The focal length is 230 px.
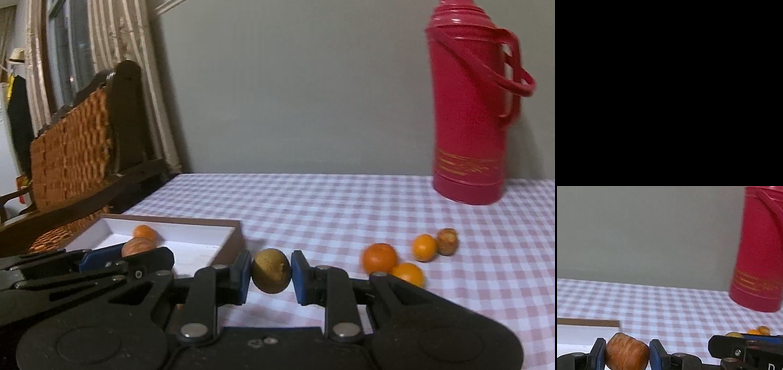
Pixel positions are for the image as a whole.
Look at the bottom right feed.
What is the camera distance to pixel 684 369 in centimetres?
9.2

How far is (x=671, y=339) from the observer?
0.381 metres

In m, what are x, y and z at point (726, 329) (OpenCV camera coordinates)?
(0.112, 0.099, 0.433)

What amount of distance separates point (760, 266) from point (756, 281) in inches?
1.42

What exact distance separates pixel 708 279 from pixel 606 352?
21.58 inches

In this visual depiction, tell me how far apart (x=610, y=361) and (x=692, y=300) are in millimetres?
438

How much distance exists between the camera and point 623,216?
58.8 cm

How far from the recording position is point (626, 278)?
0.636 meters

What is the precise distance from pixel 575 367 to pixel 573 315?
1.124ft

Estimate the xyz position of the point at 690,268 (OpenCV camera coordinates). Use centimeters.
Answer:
(5.8, -2.7, 64.3)

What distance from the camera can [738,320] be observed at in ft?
1.567

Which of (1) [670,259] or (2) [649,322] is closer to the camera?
(2) [649,322]

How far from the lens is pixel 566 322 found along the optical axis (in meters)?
0.303

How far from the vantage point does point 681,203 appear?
1.939 feet

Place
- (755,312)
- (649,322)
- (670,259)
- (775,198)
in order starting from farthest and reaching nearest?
1. (670,259)
2. (755,312)
3. (775,198)
4. (649,322)

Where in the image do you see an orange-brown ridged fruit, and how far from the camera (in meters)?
(627,355), 0.127 meters

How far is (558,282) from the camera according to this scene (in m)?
0.554

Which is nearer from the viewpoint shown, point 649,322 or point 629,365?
point 629,365
